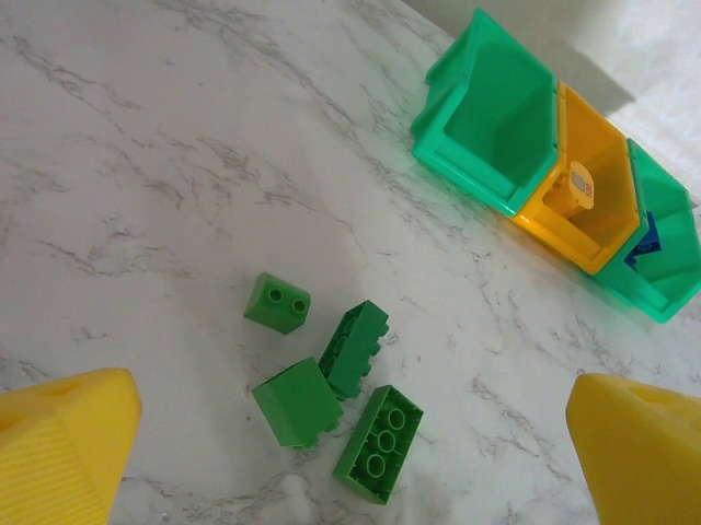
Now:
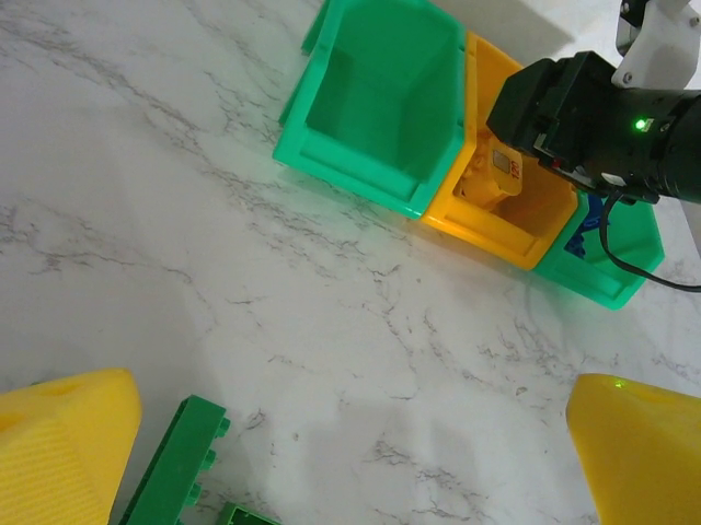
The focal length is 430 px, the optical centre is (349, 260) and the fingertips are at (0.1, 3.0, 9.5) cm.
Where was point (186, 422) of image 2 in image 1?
[365, 317]
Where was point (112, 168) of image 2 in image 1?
[303, 142]
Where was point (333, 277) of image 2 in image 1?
[445, 250]
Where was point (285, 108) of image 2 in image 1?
[421, 118]
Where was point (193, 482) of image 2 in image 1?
[369, 358]
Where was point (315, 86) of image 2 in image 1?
[457, 101]
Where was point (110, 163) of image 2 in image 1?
[302, 138]
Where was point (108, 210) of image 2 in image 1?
[301, 170]
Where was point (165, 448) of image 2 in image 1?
[350, 332]
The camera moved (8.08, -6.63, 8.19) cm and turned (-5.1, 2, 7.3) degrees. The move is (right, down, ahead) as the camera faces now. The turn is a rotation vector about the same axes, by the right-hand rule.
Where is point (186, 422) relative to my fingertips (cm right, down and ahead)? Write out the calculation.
Match in image 1: (365, 317)
Lens distortion: small
Without the rotation = (365, 317) rotated by (5.1, -2, -7.3) degrees = (355, 277)
Parallax in x = 355 - 186 = 169 px
Pixels from centre = 355 - 349 = 6 px
Depth = (focal length · move right - pixels from centre · move ahead) / parallax = (430 · 8.08 - 6 · 8.19) / 169 = (3474.4 - 49.14) / 169 = 3425.26 / 169 = 20.3 cm
Right of the camera = (x - centre x) · depth / focal length = (186 - 349) · 20.3 / 430 = -7.7 cm
Down from the camera = (y - centre y) · depth / focal length = (422 - 260) · 20.3 / 430 = 7.6 cm
Offset = (right, down, depth) - fingertips = (-7.7, 7.6, 20.3) - (0.1, 3.0, 9.5) = (-7.8, 4.6, 10.8) cm
Would the fingertips close on that exact spot? no
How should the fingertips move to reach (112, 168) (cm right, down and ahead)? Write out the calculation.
Match in image 1: (303, 142)
Lens distortion: small
Without the rotation = (303, 142) rotated by (5.1, -2, -7.3) degrees = (269, 107)
Parallax in x = 269 - 112 = 157 px
Pixels from centre = 269 - 349 = -80 px
Depth = (focal length · move right - pixels from centre · move ahead) / parallax = (430 · 8.08 - (-80) · 8.19) / 157 = (3474.4 - (-655.2)) / 157 = 4129.6 / 157 = 26.3 cm
Right of the camera ≈ -14.7 cm
Down from the camera ≈ -5.7 cm
Offset = (right, down, depth) - fingertips = (-14.7, -5.7, 26.3) - (0.1, 3.0, 9.5) = (-14.8, -8.7, 16.8) cm
Would the fingertips close on that exact spot? no
